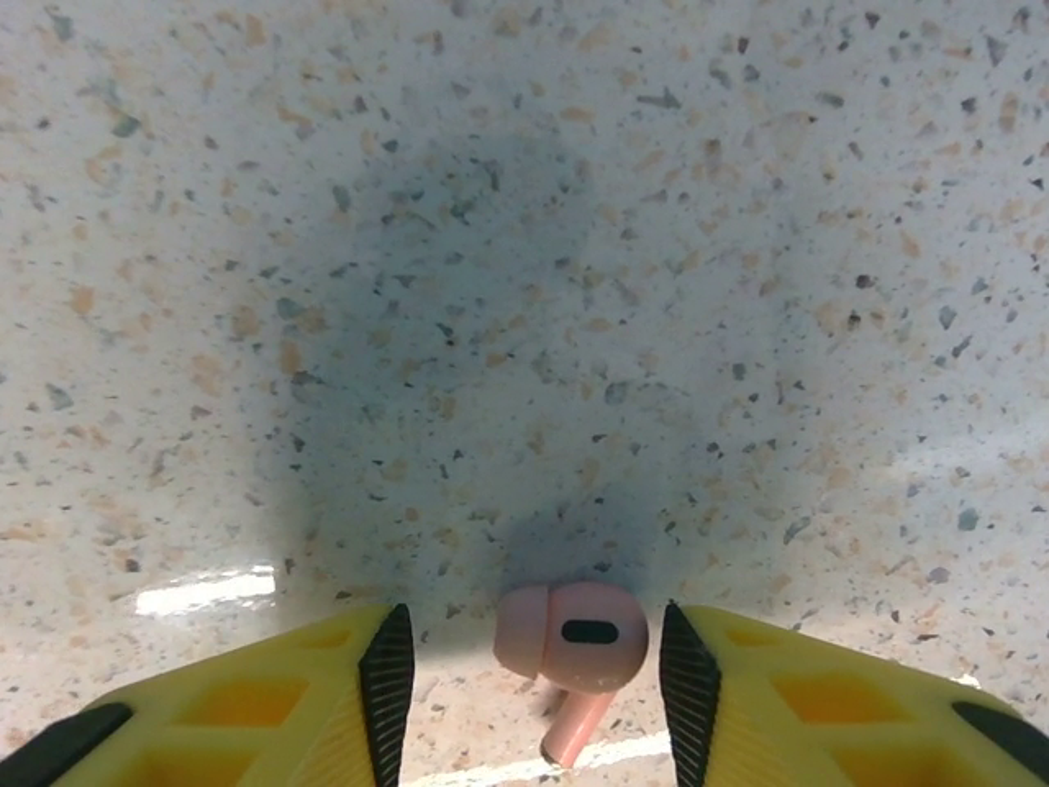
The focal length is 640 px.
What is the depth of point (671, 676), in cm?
8.9
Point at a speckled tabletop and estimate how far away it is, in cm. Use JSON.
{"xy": [492, 246], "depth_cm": 8.4}
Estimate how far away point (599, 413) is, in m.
0.091
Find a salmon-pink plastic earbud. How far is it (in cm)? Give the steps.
Location: (574, 632)
Endpoints: (498, 613), (614, 694)
Size in the image = √((614 − 498)² + (694 − 613)²) = 141 px
True size ≈ 2.0 cm
Depth = focal length × true size / size in the image = 640 × 2.0 / 141 = 9.1 cm
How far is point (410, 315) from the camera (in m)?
0.085
